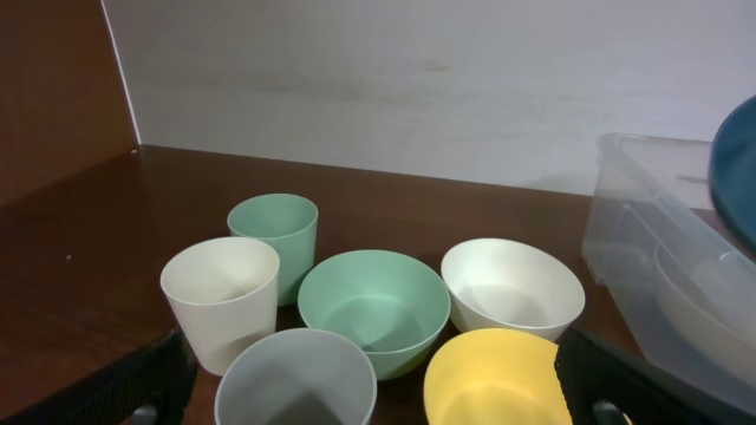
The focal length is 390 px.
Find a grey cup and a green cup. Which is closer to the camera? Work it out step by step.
Grey cup: pixel (300, 378), depth ≈ 23.0 cm
Green cup: pixel (373, 295), depth ≈ 36.8 cm
Compare the depths: 23.0 < 36.8
Closer: grey cup
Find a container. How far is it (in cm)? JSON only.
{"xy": [676, 273], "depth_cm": 27.4}
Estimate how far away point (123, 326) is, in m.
0.327
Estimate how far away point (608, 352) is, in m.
0.076
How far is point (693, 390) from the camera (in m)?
0.063
